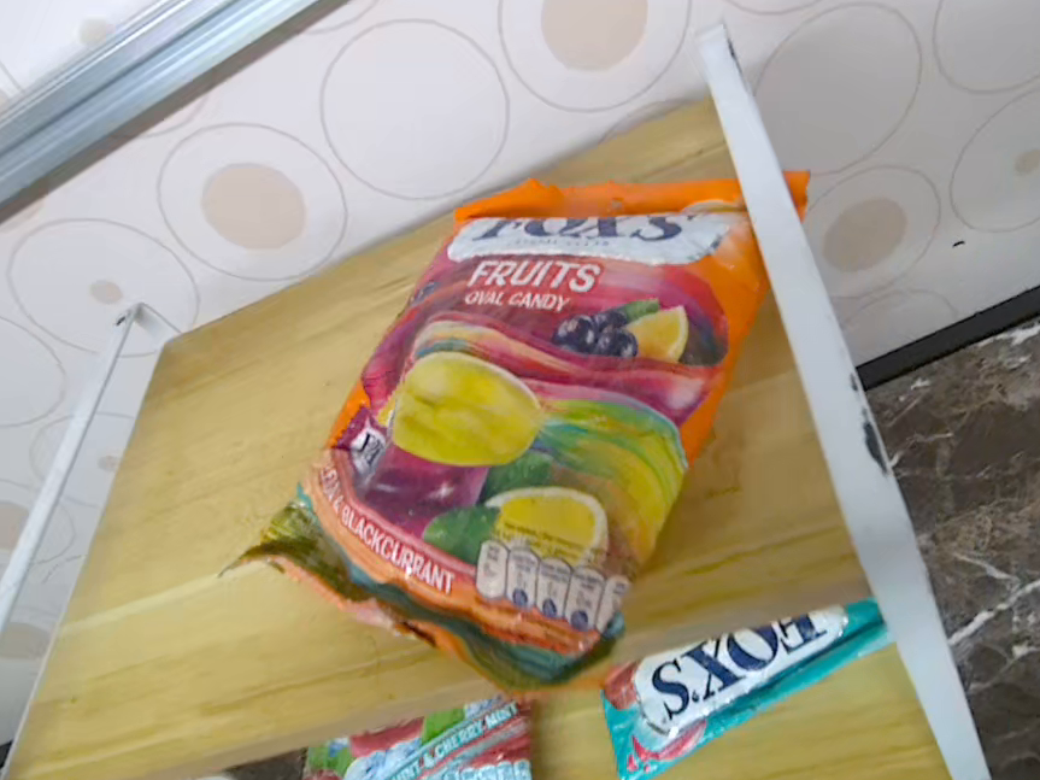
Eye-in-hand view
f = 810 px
Does reaching the orange-red snack packet at x=524, y=423 with the camera take a longer move than reaching the green packet at x=685, y=695?

No

If you cropped rows off the top of the photo one at a time, which of the orange-red snack packet at x=524, y=423 or the green packet at x=685, y=695 would disappear first?

The orange-red snack packet

Assuming identical actual sizes, which would cover fewer pixels: the orange-red snack packet at x=524, y=423 or the green packet at x=685, y=695?

The green packet

Is it accurate to tell a viewer of this photo that the green packet at x=685, y=695 sits on the left side of the orange-red snack packet at x=524, y=423?

No

Starting at the orange-red snack packet at x=524, y=423 in the picture, which direction, left or right, leads horizontally to the green packet at x=685, y=695?

Right

